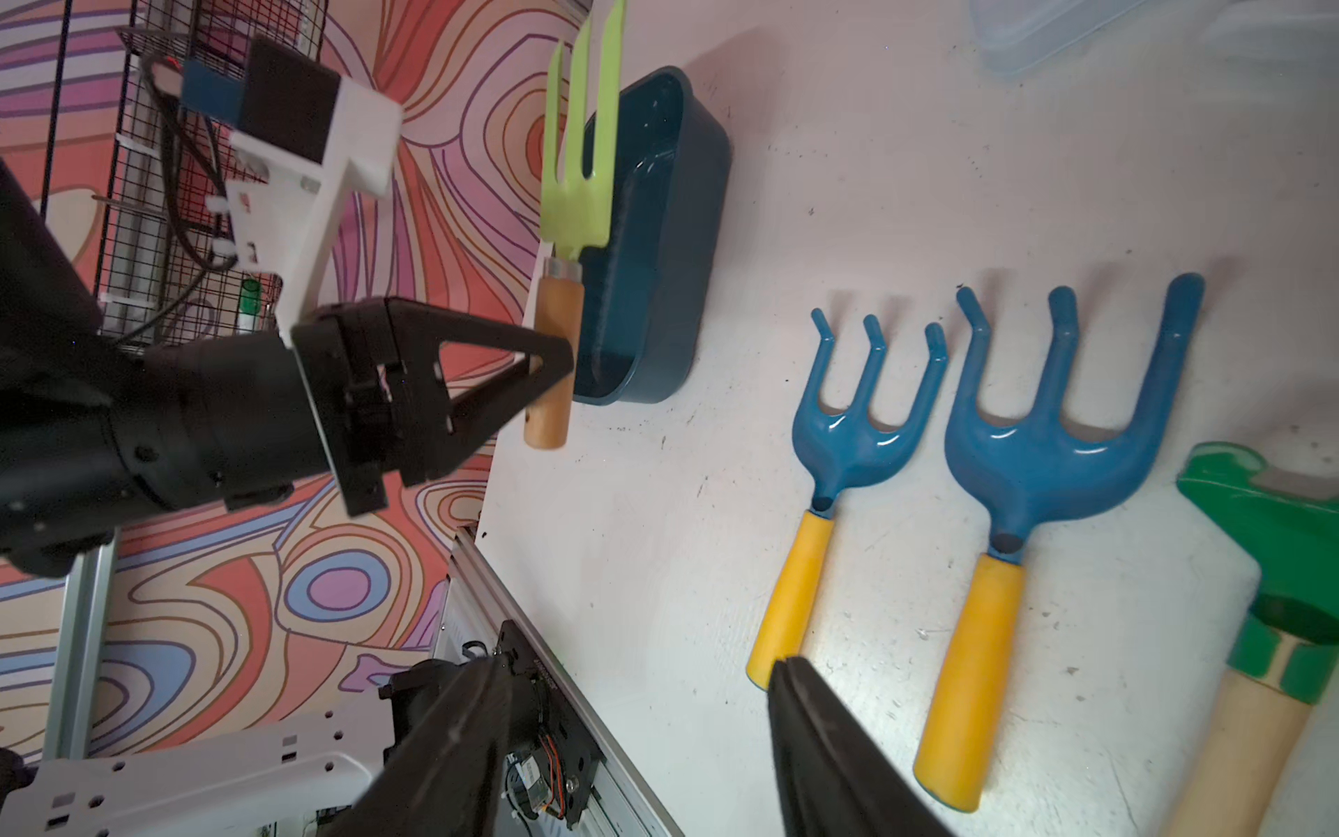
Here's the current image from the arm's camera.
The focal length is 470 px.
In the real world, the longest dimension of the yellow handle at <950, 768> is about 101 millimeters.
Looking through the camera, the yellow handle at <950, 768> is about 203 millimeters away.
